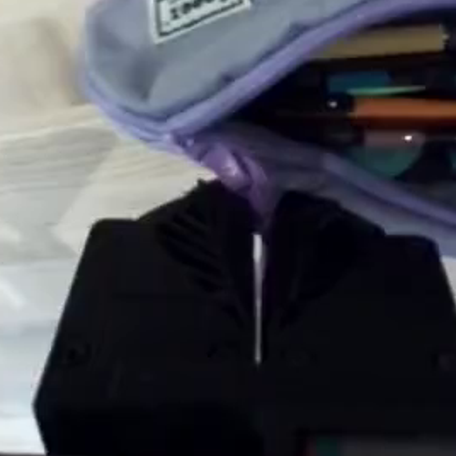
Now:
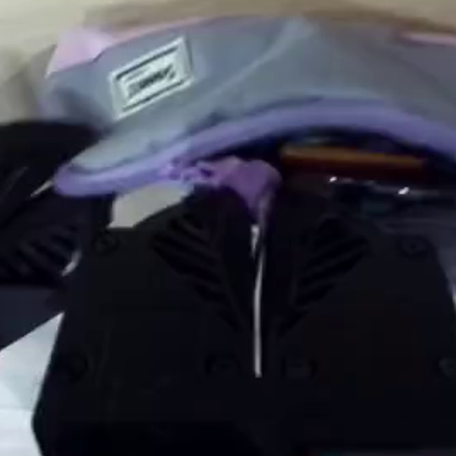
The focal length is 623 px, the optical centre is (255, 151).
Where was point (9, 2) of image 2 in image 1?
out of view
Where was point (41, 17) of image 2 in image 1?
out of view
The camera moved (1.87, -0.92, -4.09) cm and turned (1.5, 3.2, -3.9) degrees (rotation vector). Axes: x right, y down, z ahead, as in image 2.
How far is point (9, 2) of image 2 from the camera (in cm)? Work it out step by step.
Match in image 1: out of view, so can't triangulate
Depth ≈ 32.2 cm
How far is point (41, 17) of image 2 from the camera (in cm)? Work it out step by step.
Match in image 1: out of view, so can't triangulate
Depth ≈ 32.2 cm
